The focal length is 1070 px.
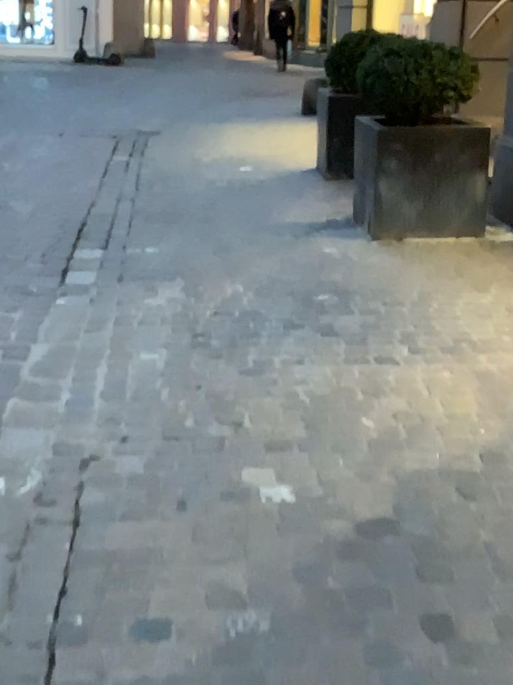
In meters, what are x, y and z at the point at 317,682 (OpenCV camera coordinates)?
(0.11, 0.62, 2.05)

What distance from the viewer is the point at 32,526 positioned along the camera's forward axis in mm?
2593

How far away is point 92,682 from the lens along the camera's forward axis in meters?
2.04

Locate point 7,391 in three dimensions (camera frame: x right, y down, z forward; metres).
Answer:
(-0.79, 0.16, 3.40)

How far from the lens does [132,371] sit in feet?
11.9

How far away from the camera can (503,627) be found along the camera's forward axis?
87.7 inches

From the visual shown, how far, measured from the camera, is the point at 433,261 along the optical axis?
16.3 ft

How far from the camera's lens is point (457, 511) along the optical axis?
270 centimetres

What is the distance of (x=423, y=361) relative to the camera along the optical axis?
12.3 ft

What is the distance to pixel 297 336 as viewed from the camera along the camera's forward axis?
3.98 meters

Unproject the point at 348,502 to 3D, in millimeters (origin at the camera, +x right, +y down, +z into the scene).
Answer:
(228, 396, 2742)

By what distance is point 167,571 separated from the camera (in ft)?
7.90
